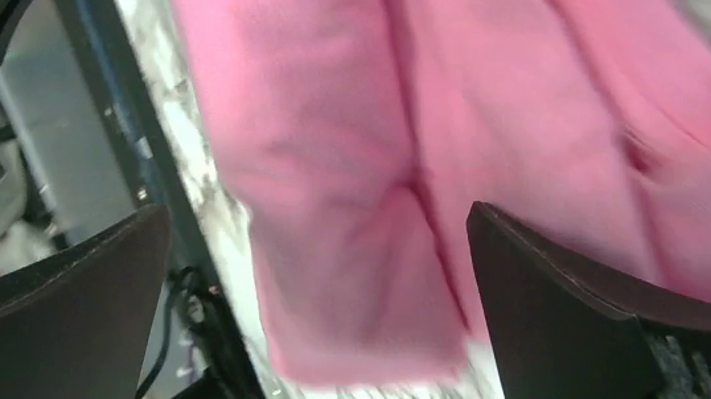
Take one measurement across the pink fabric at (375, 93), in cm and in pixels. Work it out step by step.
Real span ≈ 13.2 cm
Edge pixels: (206, 130), (688, 27)
Span in pixels = √((688 − 206)² + (130 − 27)²) = 493 px
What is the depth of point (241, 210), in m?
0.298
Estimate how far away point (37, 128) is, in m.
0.663
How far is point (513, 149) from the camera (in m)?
0.145
